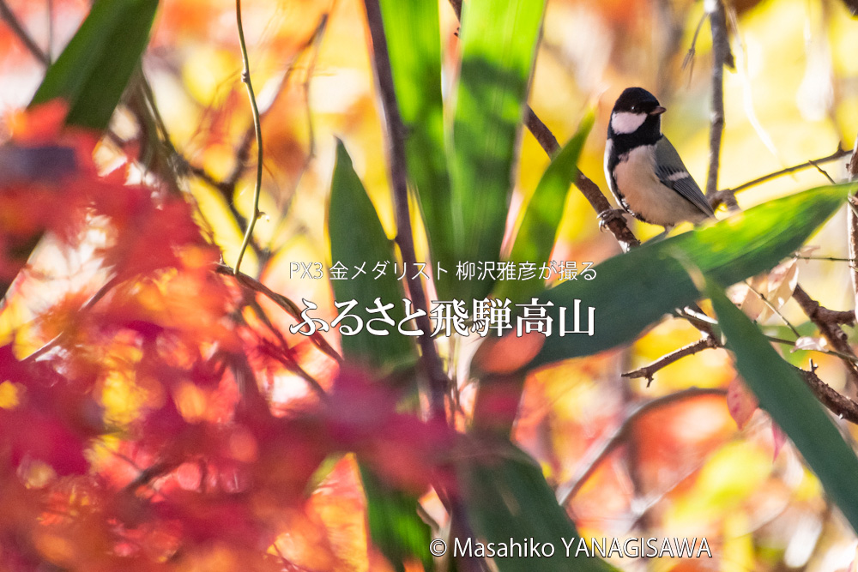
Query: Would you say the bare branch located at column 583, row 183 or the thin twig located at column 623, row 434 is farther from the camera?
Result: thin twig
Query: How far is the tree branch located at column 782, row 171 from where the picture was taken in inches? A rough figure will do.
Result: 17
